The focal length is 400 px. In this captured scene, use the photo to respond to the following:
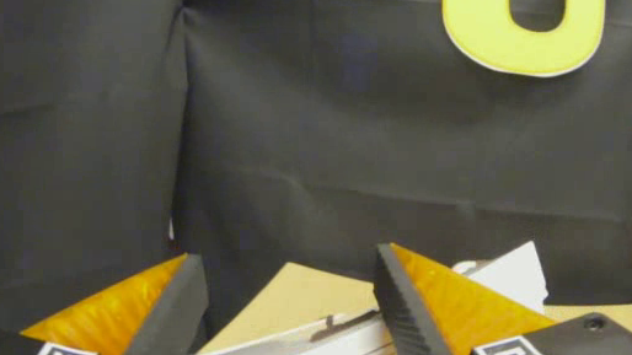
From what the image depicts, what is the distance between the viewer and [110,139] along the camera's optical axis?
2.382 feet

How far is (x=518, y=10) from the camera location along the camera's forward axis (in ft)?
1.88

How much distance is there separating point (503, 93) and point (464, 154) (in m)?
0.14

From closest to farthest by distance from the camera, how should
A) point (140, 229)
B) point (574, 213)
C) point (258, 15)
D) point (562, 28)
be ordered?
point (562, 28), point (574, 213), point (258, 15), point (140, 229)

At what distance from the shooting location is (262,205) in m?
0.85

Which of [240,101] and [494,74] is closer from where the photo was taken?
[494,74]

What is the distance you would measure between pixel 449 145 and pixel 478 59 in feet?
0.59

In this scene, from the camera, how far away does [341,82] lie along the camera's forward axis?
721 mm

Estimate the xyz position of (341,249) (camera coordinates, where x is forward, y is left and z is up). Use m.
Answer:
(0.817, -0.054, -0.175)

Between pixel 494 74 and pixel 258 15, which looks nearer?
pixel 494 74

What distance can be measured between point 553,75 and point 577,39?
87 millimetres

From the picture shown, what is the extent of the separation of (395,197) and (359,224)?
0.322 feet

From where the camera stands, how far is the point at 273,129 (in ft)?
2.62

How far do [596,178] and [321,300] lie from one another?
0.57 metres

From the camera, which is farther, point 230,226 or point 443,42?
point 230,226

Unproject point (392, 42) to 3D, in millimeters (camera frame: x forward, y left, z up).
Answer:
(665, -145, 273)

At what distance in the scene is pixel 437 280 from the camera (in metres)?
0.14

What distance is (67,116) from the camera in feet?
2.03

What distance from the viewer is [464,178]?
68.9 centimetres

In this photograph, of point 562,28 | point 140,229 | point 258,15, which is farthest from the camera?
point 140,229

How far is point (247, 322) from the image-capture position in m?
0.65

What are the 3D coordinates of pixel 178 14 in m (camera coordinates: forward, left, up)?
(0.797, 0.321, 0.422)

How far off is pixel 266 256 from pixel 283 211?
0.464 ft
